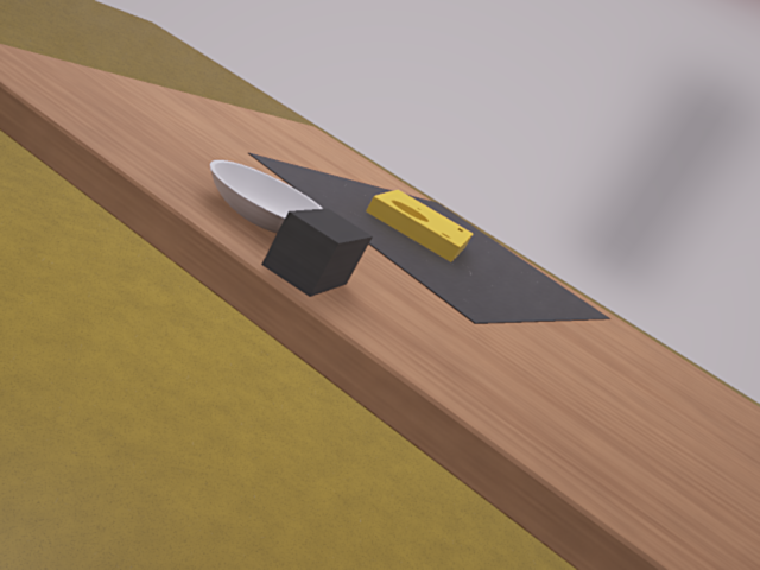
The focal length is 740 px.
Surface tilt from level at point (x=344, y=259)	90°
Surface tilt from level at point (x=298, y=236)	90°
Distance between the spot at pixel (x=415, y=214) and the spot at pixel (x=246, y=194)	10.0in
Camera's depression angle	16°
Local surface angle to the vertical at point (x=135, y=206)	0°
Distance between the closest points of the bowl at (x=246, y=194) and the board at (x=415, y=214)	6.2in
